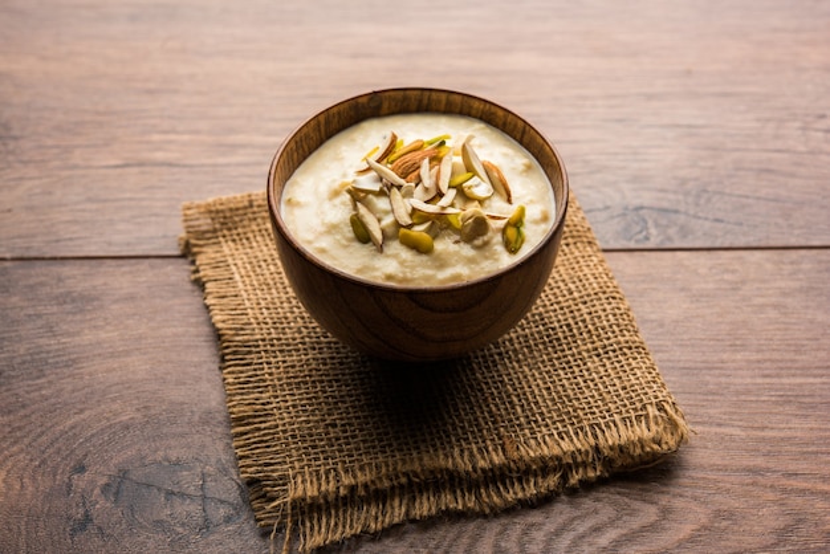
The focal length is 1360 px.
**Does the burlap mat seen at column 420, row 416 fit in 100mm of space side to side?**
no

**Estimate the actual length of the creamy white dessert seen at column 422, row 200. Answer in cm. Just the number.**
10.9

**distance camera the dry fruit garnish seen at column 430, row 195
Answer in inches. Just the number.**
21.5

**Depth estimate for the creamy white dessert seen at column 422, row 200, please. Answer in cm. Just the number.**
54.3

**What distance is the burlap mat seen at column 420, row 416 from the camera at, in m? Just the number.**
0.564

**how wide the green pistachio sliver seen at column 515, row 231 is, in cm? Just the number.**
0.9

